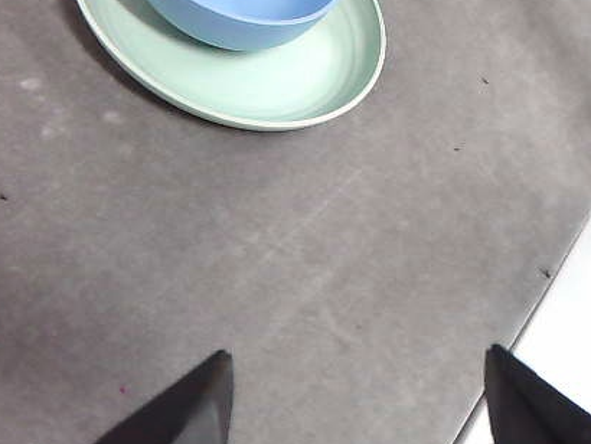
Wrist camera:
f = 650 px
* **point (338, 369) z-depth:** 35.2cm
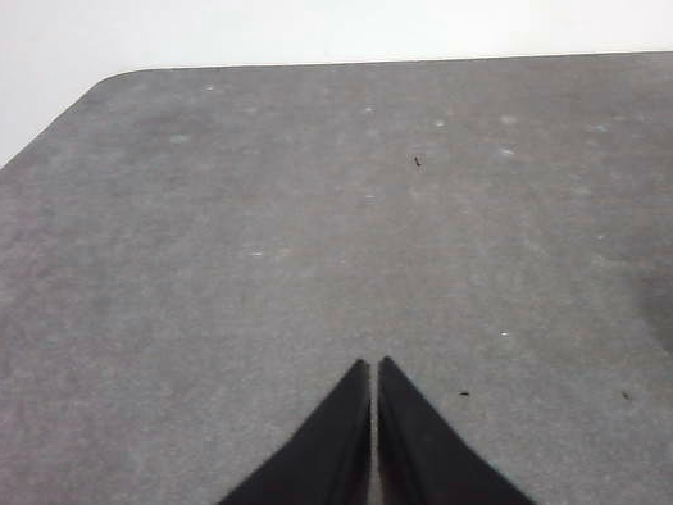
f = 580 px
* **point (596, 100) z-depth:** 55.3cm
